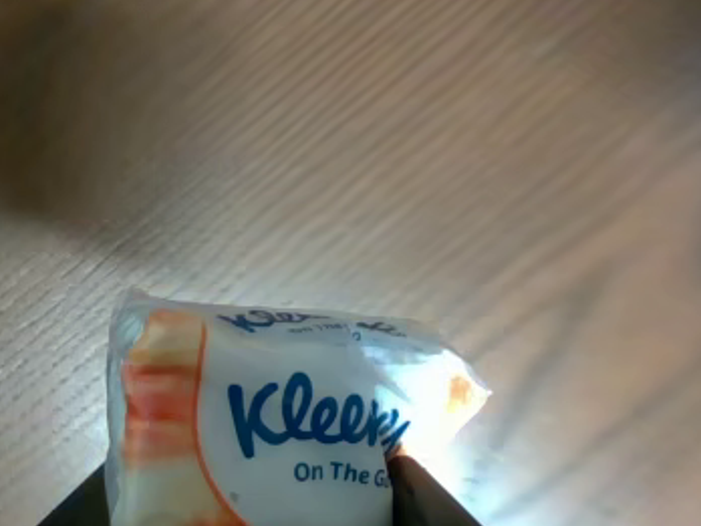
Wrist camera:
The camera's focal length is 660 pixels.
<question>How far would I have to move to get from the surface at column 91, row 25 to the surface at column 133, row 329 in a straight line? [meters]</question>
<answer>0.135 meters</answer>
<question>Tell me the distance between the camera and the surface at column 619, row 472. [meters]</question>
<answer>0.288 meters</answer>
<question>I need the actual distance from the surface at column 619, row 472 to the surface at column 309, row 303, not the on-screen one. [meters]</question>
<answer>0.159 meters</answer>
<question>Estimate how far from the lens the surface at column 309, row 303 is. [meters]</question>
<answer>0.219 meters</answer>
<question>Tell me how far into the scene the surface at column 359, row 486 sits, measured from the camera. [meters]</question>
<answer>0.076 meters</answer>
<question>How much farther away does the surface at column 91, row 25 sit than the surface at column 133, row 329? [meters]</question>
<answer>0.101 meters</answer>
